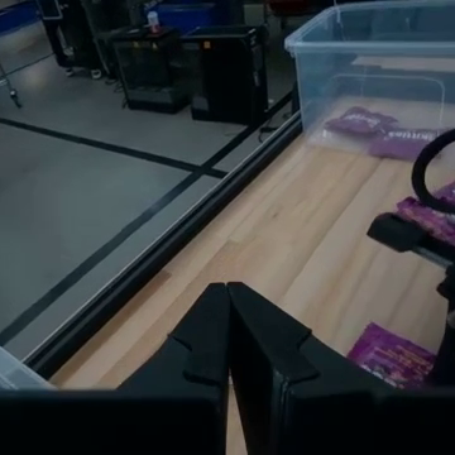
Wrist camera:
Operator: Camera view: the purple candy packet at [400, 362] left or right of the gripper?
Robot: Right.
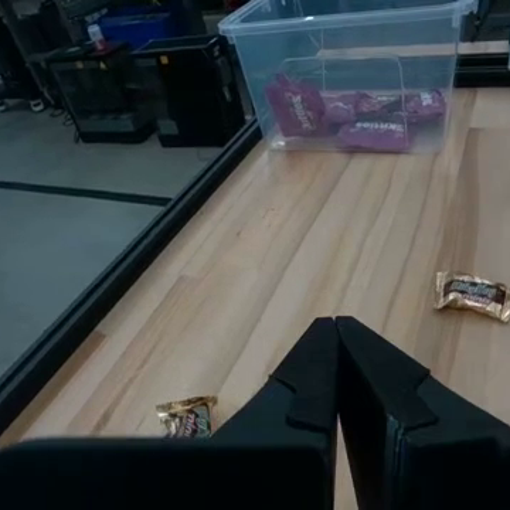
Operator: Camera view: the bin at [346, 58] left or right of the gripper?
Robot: Right.
